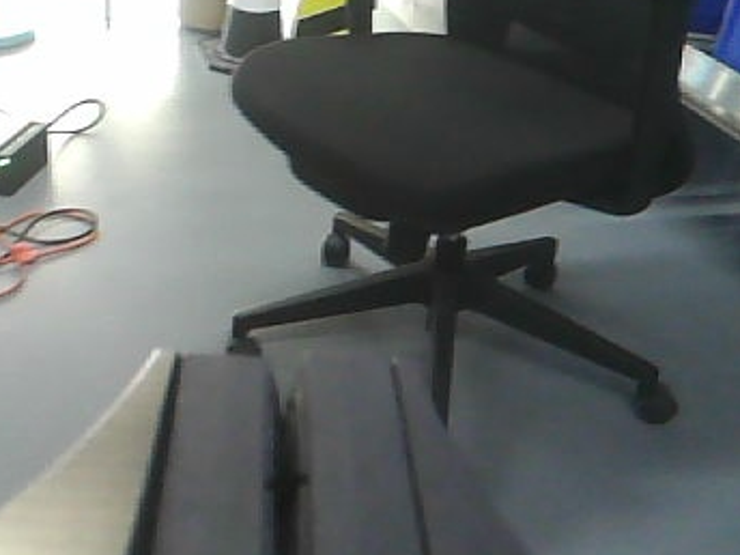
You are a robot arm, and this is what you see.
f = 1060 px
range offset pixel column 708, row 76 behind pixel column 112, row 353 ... 0.38m
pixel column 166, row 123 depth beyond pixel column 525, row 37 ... 0.75m
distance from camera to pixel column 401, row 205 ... 1.21m
